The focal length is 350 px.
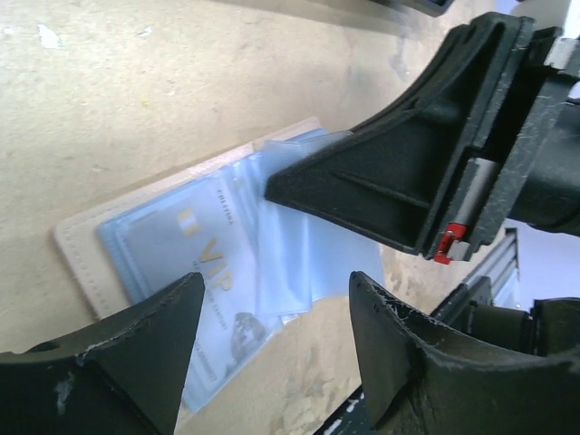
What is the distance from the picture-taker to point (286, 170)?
0.173 metres

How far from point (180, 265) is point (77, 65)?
87 mm

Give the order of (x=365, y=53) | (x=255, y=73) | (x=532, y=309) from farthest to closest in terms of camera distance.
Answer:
1. (x=532, y=309)
2. (x=365, y=53)
3. (x=255, y=73)

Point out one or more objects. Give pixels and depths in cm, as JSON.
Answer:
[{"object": "pale-blue plastic card", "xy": [195, 262], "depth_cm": 16.3}]

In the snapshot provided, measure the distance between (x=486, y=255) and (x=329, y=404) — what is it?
38.8cm

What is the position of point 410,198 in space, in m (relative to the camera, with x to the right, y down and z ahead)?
(0.052, -0.010, 0.156)

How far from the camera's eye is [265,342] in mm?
197

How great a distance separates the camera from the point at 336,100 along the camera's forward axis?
243mm

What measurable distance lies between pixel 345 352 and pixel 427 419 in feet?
0.659

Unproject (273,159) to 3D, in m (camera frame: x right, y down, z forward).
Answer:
(-0.012, -0.033, 0.195)

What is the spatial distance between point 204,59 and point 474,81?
0.390 feet

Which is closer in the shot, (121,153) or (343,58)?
(121,153)

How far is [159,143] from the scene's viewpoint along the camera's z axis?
15.1cm

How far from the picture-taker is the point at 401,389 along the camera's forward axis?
80 mm

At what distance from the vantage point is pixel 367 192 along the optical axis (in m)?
0.166

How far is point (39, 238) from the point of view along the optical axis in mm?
120

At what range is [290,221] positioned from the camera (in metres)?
0.199

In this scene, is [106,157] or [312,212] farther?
[312,212]
